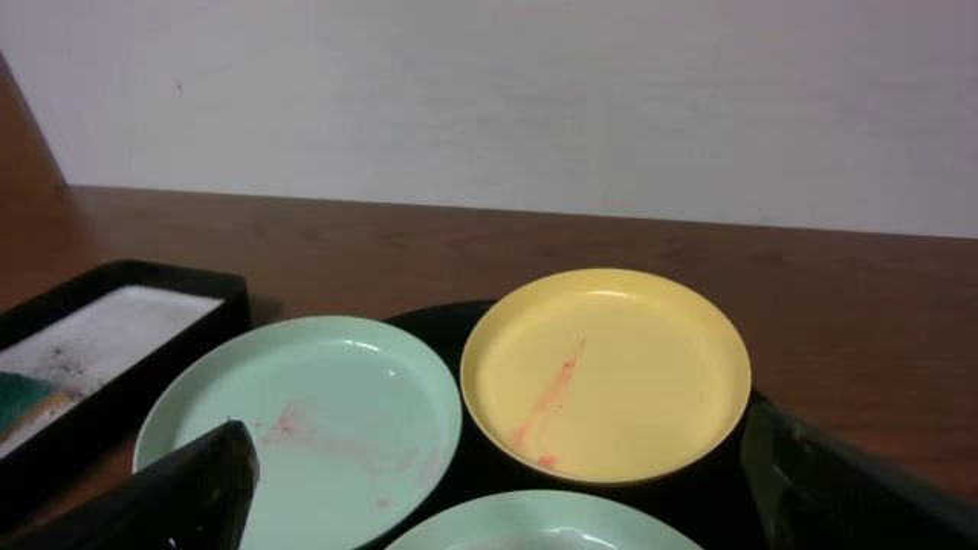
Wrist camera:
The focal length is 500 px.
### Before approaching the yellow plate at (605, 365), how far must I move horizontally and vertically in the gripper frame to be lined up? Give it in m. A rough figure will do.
Go 0.08 metres right and 0.13 metres down.

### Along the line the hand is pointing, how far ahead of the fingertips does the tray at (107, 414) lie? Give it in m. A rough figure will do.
About 0.18 metres along the axis.

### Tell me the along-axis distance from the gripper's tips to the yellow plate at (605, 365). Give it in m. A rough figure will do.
Approx. 0.21 metres.

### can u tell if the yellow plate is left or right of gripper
Right, I think.

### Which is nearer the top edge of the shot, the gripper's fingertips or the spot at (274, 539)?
The gripper's fingertips are closer to the top edge than the spot at (274, 539).

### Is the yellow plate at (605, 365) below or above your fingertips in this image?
The yellow plate at (605, 365) appears above the fingertips in the image.

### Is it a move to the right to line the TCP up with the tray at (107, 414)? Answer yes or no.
no

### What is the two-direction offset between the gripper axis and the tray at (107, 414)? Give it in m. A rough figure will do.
Move 0.25 metres left and 0.15 metres down.

